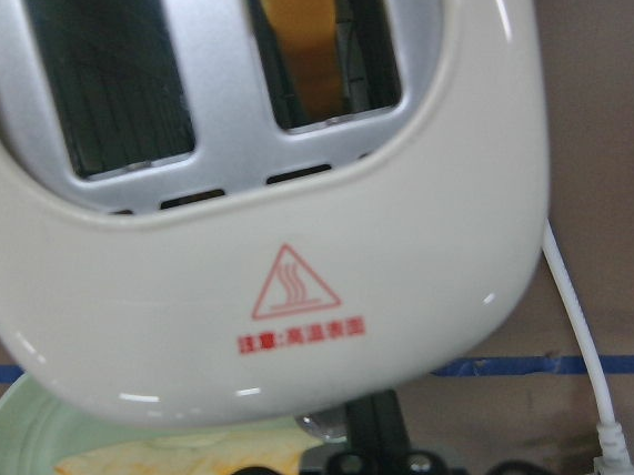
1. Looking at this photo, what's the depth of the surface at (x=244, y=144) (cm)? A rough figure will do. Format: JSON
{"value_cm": 10}
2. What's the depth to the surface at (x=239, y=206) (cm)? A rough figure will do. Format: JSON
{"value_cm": 10}
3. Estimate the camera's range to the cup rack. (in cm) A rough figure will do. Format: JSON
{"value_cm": null}
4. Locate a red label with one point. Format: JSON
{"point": [297, 302]}
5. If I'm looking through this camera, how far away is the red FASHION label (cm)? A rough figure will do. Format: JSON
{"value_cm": null}
